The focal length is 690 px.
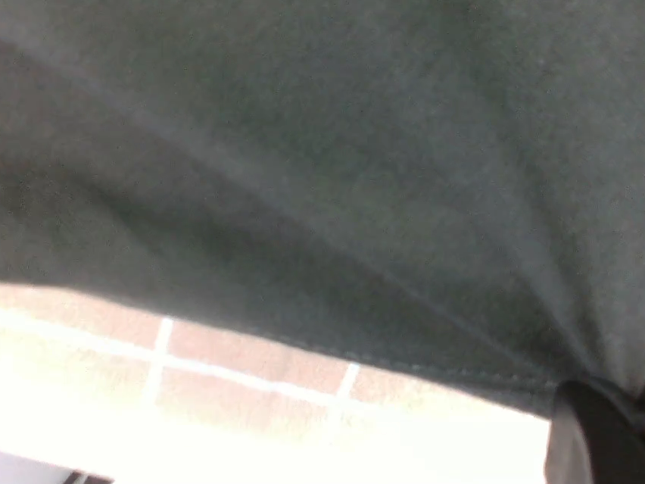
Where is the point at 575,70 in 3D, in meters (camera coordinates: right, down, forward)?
(0.045, -0.031, 0.122)

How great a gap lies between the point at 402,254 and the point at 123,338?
0.078 metres

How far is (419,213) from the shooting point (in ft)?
0.435

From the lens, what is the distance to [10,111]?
0.449 feet

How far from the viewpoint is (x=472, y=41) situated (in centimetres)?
12.3

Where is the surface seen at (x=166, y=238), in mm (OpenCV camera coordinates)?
(-32, -1, 142)

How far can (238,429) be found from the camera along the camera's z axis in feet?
0.593

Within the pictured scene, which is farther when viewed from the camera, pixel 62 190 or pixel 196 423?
pixel 196 423

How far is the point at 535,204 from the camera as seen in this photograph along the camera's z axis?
0.416 ft

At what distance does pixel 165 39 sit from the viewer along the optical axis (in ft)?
0.417

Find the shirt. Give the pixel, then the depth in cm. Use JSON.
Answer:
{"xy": [340, 126], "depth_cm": 13.0}

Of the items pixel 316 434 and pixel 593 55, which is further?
pixel 316 434

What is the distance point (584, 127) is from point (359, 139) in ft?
0.135

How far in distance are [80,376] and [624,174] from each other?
0.137 meters

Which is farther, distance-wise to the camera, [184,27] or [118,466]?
[118,466]

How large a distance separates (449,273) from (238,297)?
0.044 m

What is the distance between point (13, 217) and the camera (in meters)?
0.145

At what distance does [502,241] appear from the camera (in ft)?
0.423
